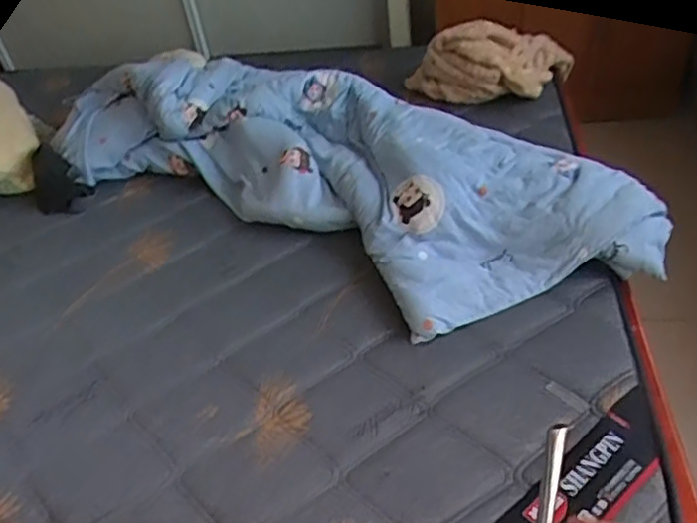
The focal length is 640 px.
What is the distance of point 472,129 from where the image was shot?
5.135 ft

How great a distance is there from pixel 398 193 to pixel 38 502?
34.45 inches

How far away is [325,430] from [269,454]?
96 mm

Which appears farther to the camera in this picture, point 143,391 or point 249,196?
point 249,196

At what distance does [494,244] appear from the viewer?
127.4cm

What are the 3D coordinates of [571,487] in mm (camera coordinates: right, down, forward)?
(318, 323, 915)

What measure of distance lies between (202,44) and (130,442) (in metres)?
1.82

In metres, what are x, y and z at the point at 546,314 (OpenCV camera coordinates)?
(0.367, 0.099, 1.186)

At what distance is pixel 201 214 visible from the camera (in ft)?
5.22

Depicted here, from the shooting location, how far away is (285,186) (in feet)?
4.86

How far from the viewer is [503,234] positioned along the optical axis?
1283 mm

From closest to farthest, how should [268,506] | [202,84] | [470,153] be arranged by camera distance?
[268,506]
[470,153]
[202,84]

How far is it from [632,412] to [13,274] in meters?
1.30

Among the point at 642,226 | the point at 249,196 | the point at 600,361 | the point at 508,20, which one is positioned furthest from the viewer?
the point at 508,20

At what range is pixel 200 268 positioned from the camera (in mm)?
1421

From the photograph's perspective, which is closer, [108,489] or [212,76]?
[108,489]

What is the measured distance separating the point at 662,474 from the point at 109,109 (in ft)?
5.00

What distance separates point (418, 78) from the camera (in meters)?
1.91

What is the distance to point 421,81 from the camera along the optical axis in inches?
75.05

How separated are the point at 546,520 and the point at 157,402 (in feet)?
2.17

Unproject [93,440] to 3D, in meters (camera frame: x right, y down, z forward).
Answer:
(-0.429, 0.302, 1.079)

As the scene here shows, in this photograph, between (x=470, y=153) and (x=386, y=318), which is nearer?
(x=386, y=318)

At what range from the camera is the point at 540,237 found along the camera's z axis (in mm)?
1261
